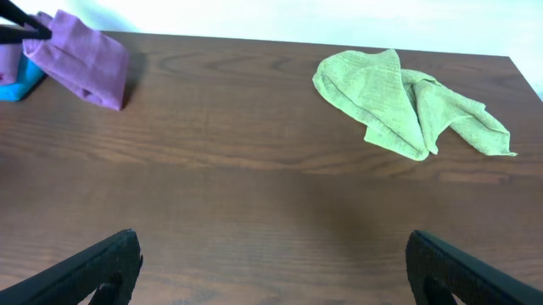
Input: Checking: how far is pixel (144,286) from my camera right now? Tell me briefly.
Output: It's about 338 mm away.
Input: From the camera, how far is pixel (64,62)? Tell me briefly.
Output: 401 mm, roughly.
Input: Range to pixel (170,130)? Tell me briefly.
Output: That's 479 mm.
